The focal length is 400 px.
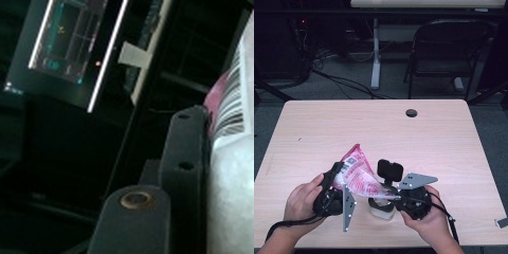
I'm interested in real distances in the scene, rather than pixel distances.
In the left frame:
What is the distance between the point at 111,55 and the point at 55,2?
0.933 ft

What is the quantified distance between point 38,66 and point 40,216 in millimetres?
587

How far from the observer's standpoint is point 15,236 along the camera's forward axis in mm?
1579

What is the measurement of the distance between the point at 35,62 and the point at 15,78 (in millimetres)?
103

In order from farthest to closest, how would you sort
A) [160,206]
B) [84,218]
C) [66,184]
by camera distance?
1. [66,184]
2. [84,218]
3. [160,206]

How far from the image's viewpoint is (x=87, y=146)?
1.815 meters

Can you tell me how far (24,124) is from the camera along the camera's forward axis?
1833 mm

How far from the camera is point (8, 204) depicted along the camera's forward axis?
1.643 meters

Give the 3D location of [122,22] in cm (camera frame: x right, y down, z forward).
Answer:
(-1.0, -41.7, 164.0)

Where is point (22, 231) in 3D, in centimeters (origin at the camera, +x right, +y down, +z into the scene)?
(-37.3, 38.9, 157.8)

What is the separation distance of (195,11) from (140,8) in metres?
0.320

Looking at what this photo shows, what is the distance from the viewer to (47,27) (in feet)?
5.456

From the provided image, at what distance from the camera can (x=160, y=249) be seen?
2.44 inches

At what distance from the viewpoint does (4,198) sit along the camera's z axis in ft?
5.556

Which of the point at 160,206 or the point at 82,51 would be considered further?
the point at 82,51

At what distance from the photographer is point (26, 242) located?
158.3 cm

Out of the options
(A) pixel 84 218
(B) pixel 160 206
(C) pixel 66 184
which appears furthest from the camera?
(C) pixel 66 184

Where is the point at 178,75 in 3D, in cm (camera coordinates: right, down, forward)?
(23.0, -22.8, 174.3)

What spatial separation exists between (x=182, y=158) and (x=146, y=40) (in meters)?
1.385

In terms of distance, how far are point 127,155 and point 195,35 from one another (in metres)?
0.844

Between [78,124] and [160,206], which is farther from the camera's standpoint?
[78,124]

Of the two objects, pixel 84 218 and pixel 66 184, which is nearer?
pixel 84 218

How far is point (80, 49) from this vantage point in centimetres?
166.1
